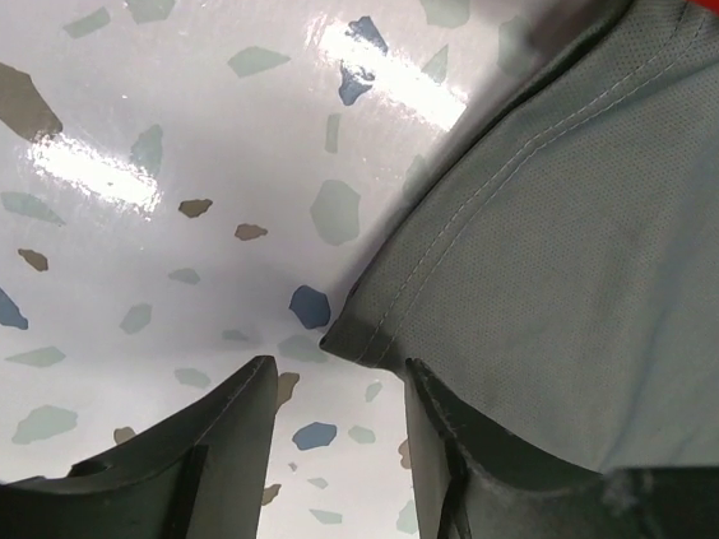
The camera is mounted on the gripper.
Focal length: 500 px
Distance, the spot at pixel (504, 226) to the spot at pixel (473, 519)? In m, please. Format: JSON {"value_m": 0.115}
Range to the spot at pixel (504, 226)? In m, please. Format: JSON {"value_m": 0.160}
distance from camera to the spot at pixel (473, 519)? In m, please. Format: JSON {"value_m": 0.060}
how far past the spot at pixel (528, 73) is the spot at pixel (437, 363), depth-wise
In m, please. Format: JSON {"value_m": 0.030}
